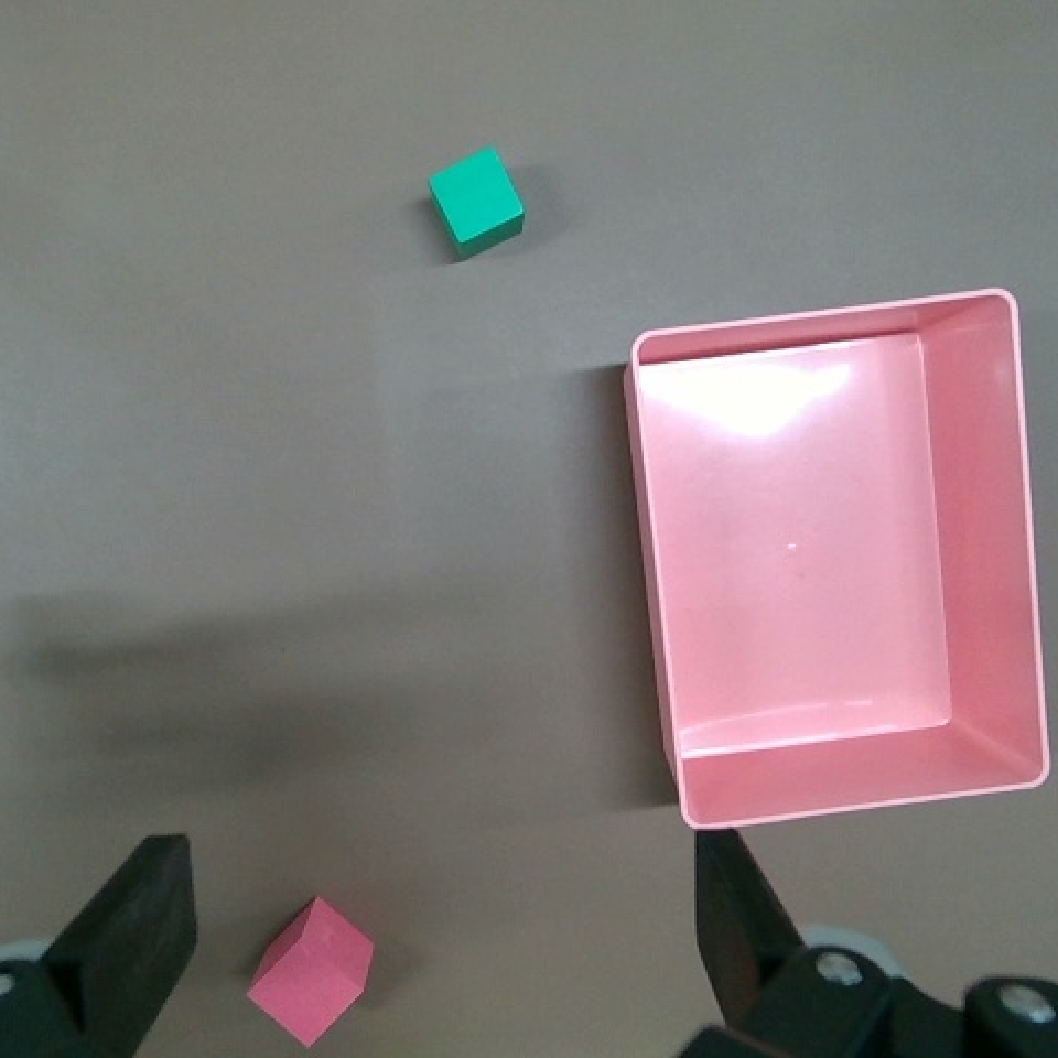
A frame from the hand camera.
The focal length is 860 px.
> Horizontal centring check: should the pink cube near (311, 975) move left or right, with the camera held still?
right
> Is the 0.079 m opening of the gripper too small for the green cube near (474, 192)? (Y/N)
N
> Toward the pink bin near (832, 468): must the green cube near (474, 192) shift left or right in the frame?
right
> is the pink cube near (311, 975) down or up from the green cube near (474, 192) in the frame
down
> relative to the pink bin near (832, 468), is the pink cube near (311, 975) down or up in the photo
down
